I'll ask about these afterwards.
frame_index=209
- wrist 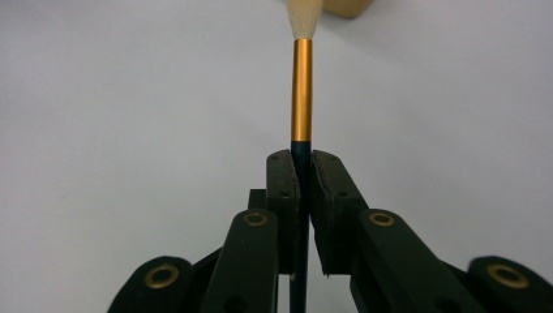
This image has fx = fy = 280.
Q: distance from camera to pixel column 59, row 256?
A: ~185 mm
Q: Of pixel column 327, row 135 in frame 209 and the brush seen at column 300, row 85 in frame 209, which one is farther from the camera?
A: pixel column 327, row 135 in frame 209
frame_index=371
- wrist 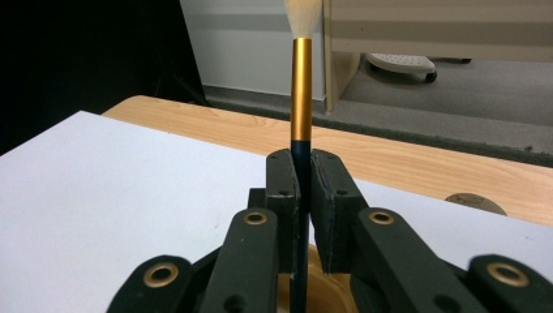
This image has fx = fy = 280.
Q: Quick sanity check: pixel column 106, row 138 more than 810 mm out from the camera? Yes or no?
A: no
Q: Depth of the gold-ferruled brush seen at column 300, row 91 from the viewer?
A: ~88 mm
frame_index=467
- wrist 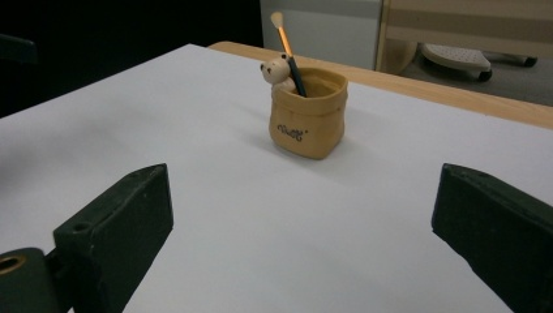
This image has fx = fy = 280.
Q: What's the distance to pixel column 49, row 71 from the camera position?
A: ~946 mm
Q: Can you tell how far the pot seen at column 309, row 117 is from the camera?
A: ~275 mm
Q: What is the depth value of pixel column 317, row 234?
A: ~236 mm
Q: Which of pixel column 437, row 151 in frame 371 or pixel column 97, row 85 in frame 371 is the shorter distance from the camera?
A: pixel column 437, row 151 in frame 371
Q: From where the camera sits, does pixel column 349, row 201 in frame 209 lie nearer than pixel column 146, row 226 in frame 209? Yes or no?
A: yes
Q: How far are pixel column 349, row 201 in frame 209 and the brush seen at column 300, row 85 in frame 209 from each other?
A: ~36 mm
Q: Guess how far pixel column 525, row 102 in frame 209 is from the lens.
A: ~191 mm
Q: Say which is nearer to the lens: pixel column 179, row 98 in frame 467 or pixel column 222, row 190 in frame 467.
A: pixel column 222, row 190 in frame 467
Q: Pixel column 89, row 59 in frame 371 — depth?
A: ~1089 mm
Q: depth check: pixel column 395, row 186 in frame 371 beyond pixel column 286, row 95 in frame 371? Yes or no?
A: no
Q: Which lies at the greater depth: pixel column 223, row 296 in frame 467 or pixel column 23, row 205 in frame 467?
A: pixel column 23, row 205 in frame 467
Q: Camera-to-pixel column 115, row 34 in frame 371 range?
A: ~1146 mm
